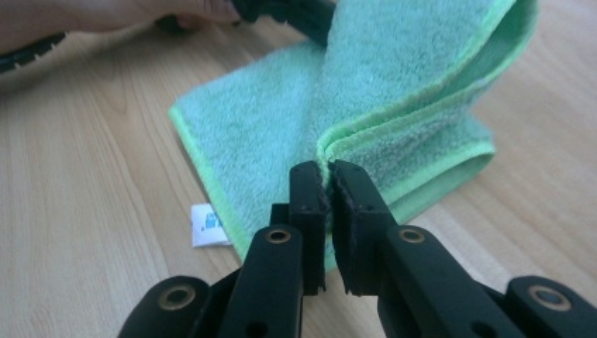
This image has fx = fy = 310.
the surface at (180,89) or the small white tag seen at (209,226) nearer to camera
A. the surface at (180,89)
B. the small white tag seen at (209,226)
B. the small white tag seen at (209,226)
Compute the depth of the surface at (447,237) in camera coordinates.
A. 131mm
B. 246mm
A. 131mm
What distance is the surface at (152,207) from the camera at?
A. 89mm
B. 298mm
C. 163mm
C. 163mm
How much farther into the scene does the surface at (195,151) lie than the surface at (344,262)?
A. 83mm
B. 49mm
C. 29mm
A. 83mm
Report the depth value at the surface at (133,200).
A. 42mm
B. 333mm
C. 167mm
D. 84mm
C. 167mm
Does the surface at (497,88) fall at a range of less than 400mm from the camera?
A. Yes
B. No
A. Yes
